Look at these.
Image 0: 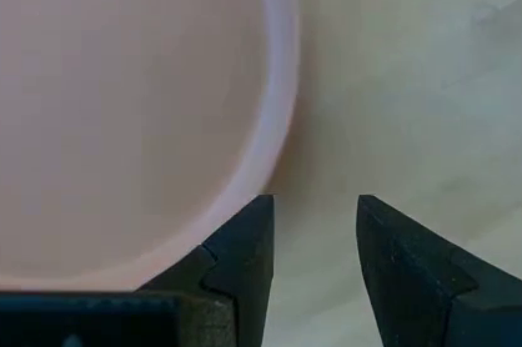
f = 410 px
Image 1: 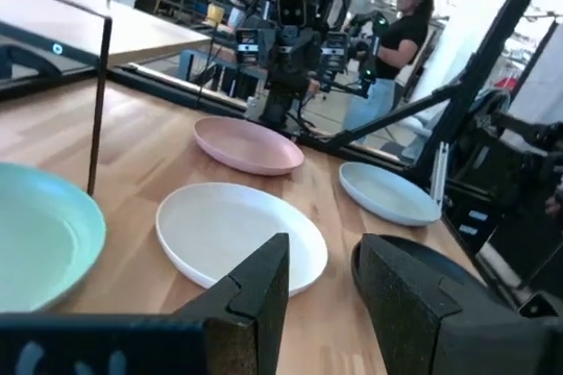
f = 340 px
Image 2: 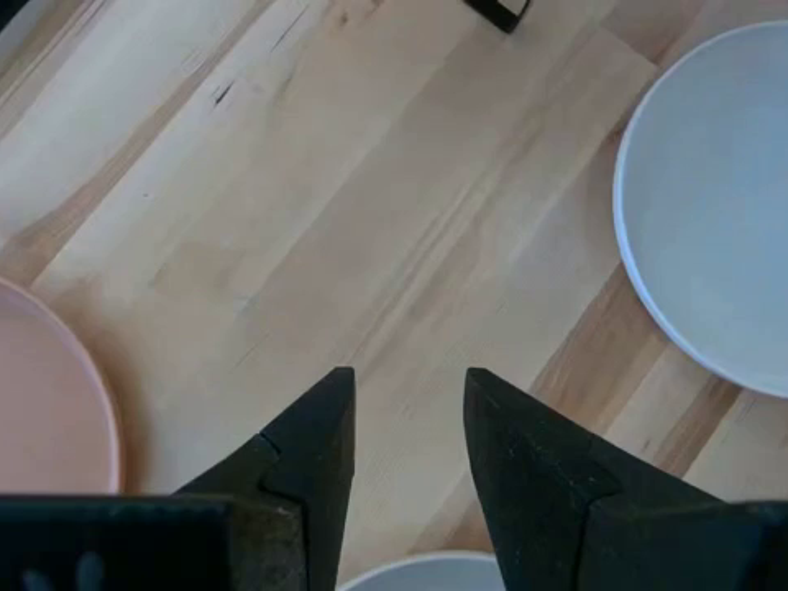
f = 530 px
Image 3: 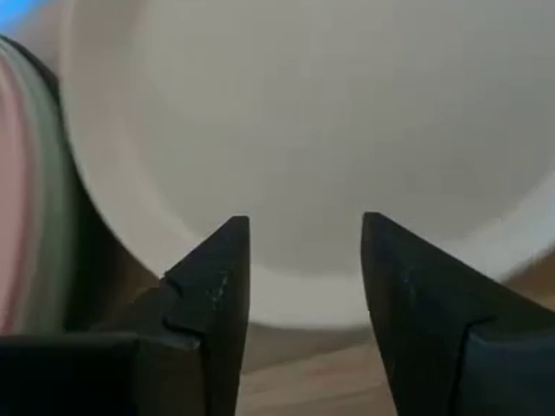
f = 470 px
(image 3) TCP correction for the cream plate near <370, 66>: 0.027 m right, 0.027 m up
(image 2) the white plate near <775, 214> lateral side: right
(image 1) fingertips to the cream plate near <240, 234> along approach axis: 0.252 m
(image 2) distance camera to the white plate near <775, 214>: 0.275 m
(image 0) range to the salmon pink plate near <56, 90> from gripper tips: 0.105 m
